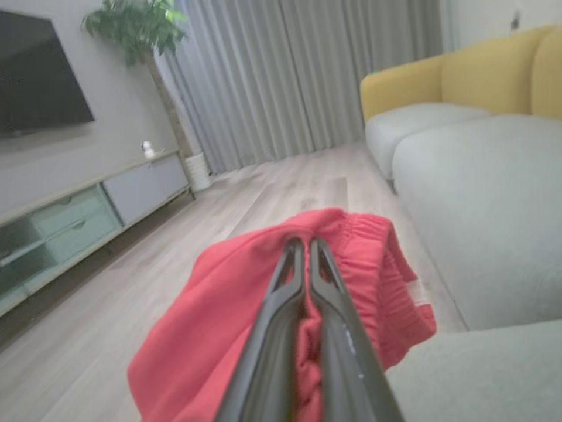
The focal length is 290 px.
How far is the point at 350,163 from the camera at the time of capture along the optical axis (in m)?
2.510

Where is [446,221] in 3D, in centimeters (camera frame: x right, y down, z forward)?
(39.3, 2.4, 64.9)

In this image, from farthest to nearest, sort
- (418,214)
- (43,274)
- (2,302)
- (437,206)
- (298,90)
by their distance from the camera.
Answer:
1. (298,90)
2. (43,274)
3. (2,302)
4. (418,214)
5. (437,206)

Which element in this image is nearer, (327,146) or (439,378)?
(439,378)

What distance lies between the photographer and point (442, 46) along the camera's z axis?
2.923 metres

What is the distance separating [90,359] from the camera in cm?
102.8

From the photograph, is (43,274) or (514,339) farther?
(43,274)

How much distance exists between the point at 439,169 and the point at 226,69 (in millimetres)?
3197

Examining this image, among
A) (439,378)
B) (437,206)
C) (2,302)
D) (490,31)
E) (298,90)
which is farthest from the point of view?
(298,90)

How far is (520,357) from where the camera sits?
23.2 cm

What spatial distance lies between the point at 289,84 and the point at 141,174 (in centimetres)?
199.4

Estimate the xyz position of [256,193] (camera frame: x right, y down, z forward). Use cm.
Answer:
(-20.6, -14.4, 248.0)

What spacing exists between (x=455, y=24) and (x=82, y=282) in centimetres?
357.2

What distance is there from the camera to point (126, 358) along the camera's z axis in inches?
38.44

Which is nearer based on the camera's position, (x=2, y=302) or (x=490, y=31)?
(x=2, y=302)

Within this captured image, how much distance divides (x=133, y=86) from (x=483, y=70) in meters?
2.815

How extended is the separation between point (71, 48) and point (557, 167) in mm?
2938

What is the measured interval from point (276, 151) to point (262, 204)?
5.517 ft

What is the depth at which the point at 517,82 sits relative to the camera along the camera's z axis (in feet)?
3.979

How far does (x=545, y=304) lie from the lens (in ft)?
1.176

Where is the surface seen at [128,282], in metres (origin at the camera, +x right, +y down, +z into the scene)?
(-0.801, 0.377, 1.552)

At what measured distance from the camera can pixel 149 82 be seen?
300.2 centimetres

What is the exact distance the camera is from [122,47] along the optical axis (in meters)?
2.725
